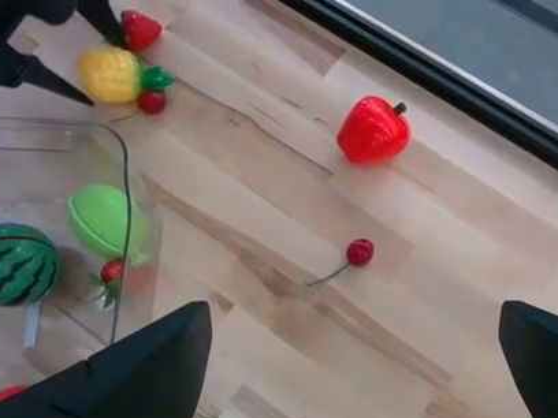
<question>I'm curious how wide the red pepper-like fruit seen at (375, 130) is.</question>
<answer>5.9 centimetres</answer>
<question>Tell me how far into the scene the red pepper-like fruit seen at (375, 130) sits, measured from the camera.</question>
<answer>36.7 centimetres</answer>
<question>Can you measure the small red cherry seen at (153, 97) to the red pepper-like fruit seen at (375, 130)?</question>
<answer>20.8 centimetres</answer>
